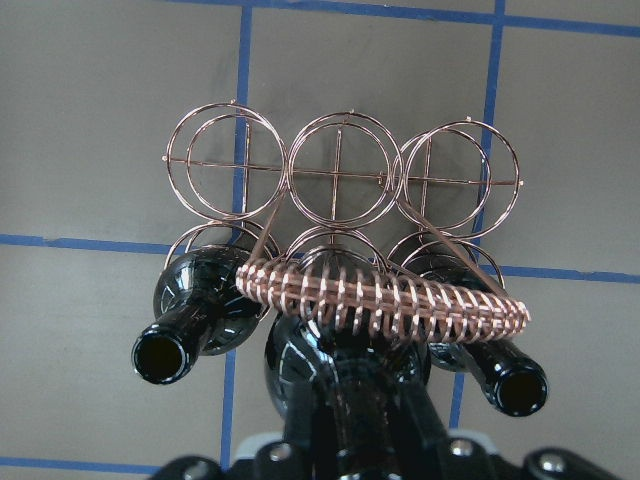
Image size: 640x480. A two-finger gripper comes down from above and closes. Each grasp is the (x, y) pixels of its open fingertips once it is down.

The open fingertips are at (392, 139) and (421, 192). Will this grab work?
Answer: No

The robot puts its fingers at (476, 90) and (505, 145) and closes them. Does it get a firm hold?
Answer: No

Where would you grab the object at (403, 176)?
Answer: [[423, 120], [436, 146]]

